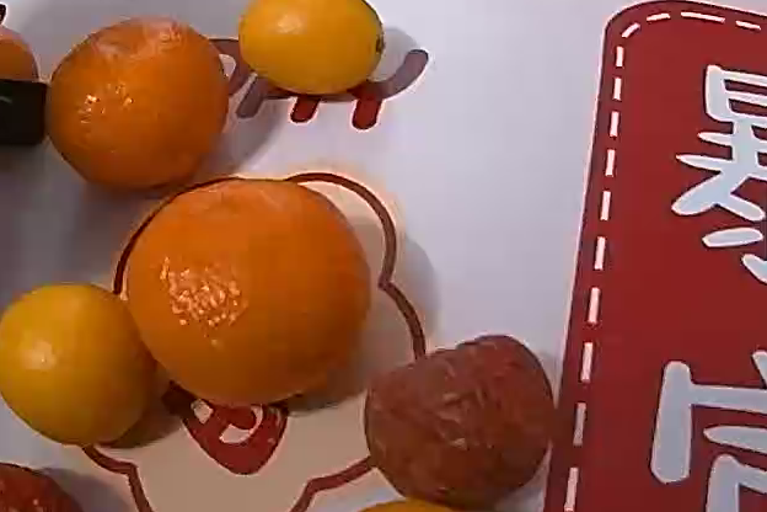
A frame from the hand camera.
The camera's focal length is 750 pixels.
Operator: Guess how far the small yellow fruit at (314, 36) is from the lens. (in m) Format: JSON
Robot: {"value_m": 0.168}
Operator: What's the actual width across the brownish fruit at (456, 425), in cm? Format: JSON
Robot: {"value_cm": 3.2}
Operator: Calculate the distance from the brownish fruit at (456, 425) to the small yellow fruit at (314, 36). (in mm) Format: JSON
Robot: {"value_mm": 105}
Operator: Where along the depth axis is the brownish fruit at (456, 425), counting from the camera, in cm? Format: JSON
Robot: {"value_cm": 12.2}
